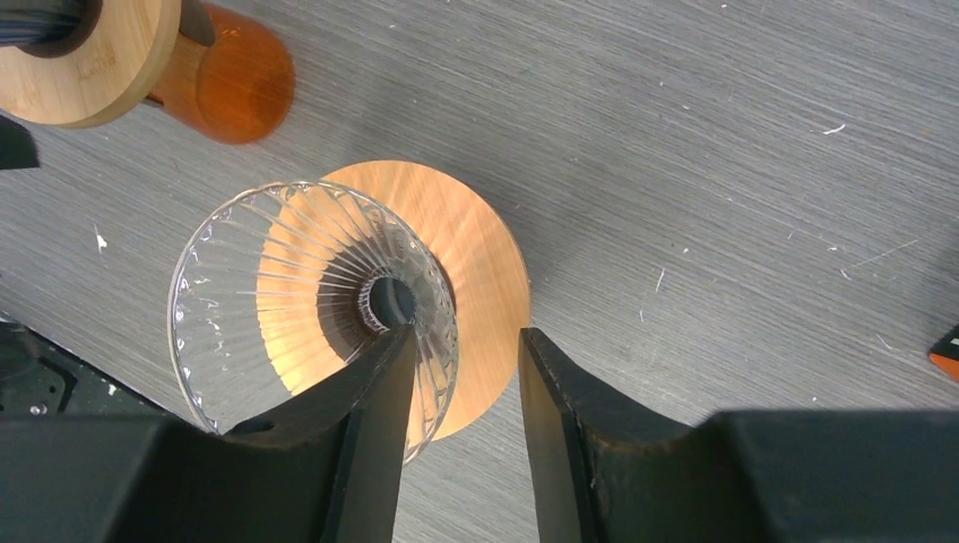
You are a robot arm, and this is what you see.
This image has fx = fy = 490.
**Question:** What is the lateral distance, with direction, from the gripper tips to the round wooden collar @ [71, 91]?
**Answer:** Left: 18.3 cm

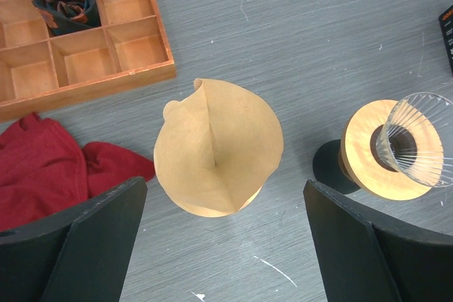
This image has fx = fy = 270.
**Question:** What is the lateral distance, with direction, from the gripper tips to the round wooden collar @ [387, 184]?
**Answer:** Right: 18.2 cm

